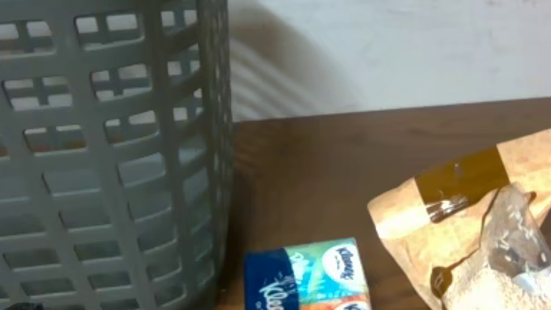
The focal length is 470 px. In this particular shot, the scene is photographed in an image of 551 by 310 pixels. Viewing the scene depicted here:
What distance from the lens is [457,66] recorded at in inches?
23.60

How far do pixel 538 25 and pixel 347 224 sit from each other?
385 millimetres

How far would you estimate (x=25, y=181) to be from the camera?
0.227 metres

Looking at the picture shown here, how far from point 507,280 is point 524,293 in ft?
0.047

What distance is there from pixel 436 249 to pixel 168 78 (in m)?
0.239

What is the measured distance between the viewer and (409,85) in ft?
2.010

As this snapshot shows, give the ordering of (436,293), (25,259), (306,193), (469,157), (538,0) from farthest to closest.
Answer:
(538,0)
(306,193)
(469,157)
(436,293)
(25,259)

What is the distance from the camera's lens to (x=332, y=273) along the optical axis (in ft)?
0.909

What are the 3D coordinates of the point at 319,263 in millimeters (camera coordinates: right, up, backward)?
(28, -67, -286)

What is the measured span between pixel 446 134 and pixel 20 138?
0.465 meters

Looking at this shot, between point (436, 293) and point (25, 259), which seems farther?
point (436, 293)

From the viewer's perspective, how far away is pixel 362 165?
0.503 metres

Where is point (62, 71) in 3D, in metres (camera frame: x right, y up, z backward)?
(-0.087, 0.034, -0.198)

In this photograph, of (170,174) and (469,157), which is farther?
(469,157)

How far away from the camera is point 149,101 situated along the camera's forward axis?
0.214 metres

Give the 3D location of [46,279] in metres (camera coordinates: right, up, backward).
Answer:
(-0.129, -0.071, -0.268)

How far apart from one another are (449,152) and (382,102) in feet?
0.466

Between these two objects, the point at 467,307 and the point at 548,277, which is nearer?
the point at 548,277

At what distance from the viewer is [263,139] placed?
58.2 centimetres

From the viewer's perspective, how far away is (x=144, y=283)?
0.267 meters

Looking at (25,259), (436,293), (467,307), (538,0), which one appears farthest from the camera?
(538,0)

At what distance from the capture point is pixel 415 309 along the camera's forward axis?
317 mm

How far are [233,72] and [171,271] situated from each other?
370 mm
